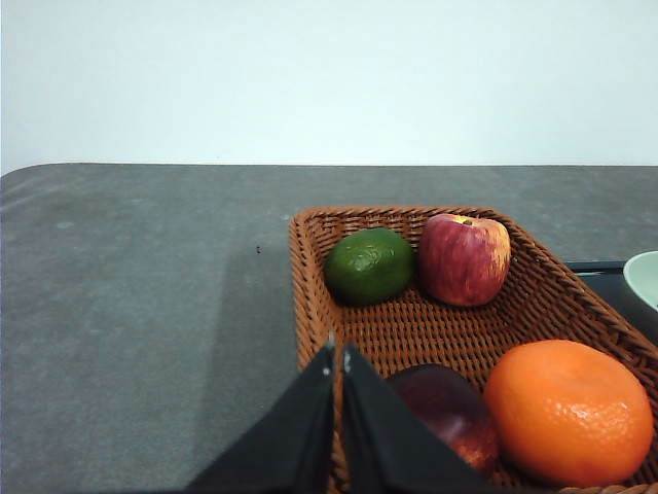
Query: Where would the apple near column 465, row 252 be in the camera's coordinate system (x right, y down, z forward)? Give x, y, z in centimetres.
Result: (9.0, 0.5, 34.4)
